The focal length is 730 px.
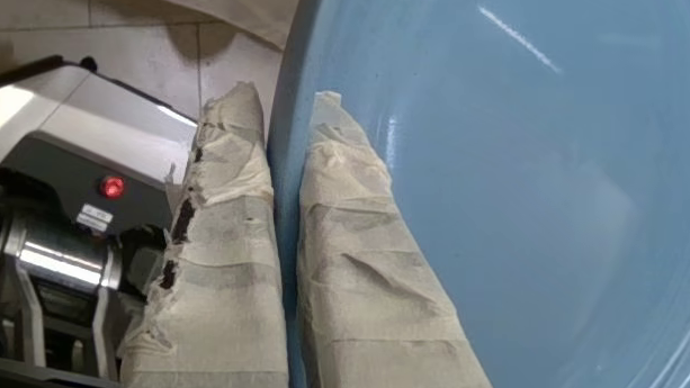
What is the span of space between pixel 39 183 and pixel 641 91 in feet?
2.549

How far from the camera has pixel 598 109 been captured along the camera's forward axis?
0.194m

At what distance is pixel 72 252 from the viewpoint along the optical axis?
2.943ft

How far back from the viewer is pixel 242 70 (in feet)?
3.928

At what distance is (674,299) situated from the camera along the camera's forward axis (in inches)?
8.51

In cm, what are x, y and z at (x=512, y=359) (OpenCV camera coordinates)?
(4.0, 4.1, 19.2)

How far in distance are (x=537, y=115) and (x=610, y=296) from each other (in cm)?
5.5

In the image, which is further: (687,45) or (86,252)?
(86,252)

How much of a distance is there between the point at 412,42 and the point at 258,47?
3.541 ft

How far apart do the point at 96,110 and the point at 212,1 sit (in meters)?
0.197

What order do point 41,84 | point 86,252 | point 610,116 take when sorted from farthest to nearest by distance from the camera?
point 86,252 > point 41,84 > point 610,116

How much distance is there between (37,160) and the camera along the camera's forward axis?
2.650 feet

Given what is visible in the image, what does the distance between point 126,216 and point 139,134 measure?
0.355 feet

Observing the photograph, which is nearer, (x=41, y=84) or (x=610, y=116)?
(x=610, y=116)

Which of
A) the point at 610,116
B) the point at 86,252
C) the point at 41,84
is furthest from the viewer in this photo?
the point at 86,252

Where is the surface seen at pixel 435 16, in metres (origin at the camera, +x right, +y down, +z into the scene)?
(0.019, -0.039, 0.164)

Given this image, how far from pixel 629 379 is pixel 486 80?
0.306ft

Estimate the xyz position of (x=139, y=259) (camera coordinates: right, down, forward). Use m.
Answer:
(-0.279, 0.089, 0.961)

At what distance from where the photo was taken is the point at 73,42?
3.349 feet

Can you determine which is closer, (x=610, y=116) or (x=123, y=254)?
(x=610, y=116)

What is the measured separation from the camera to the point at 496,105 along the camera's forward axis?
179mm

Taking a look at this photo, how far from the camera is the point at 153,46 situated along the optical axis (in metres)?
1.098

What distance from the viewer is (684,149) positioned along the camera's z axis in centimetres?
21.2
